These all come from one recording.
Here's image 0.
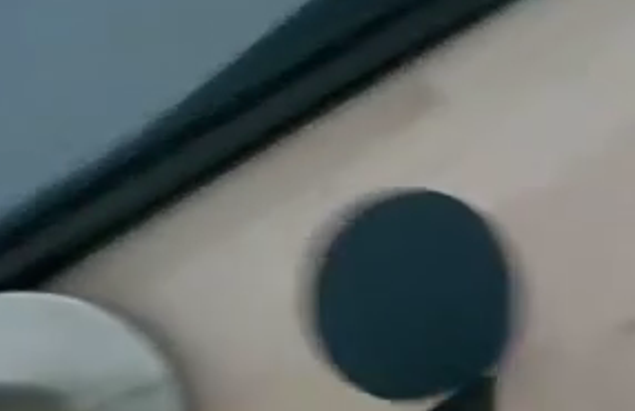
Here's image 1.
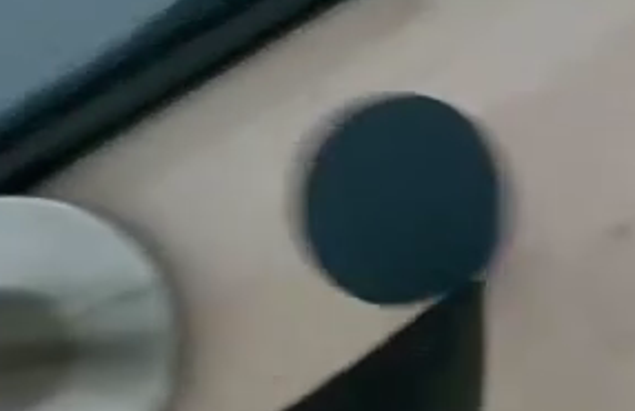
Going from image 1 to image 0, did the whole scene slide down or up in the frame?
down

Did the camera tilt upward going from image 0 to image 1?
no

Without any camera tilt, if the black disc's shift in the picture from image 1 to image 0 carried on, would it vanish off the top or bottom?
bottom

